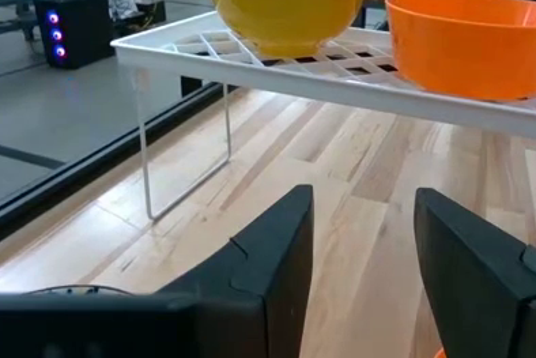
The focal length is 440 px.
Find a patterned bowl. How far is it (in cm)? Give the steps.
Position in the image: (289, 6)
Endpoints: (217, 8), (357, 13)
Span in pixels = sqrt((357 - 217)^2 + (13 - 8)^2) = 140 px
Physical span ≈ 9.6 cm
Distance from the camera = focal length * physical span / span in pixels = 440 * 9.6 / 140 = 30.2 cm
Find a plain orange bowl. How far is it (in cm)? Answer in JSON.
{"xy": [479, 42], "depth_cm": 23.4}
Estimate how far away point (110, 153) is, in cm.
45.5
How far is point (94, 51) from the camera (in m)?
3.263
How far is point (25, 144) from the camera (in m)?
2.175
